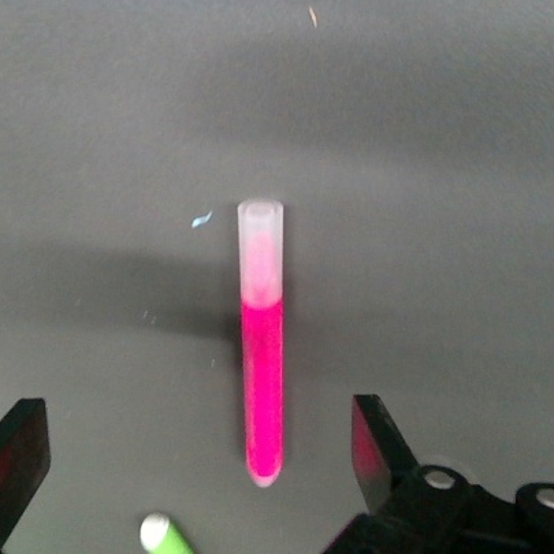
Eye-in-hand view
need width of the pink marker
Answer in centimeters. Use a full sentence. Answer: The span of the pink marker from edge to edge is 1.5 cm.
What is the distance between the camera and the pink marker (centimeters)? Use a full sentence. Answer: Relative to the camera, the pink marker sits at a depth of 18.1 cm.
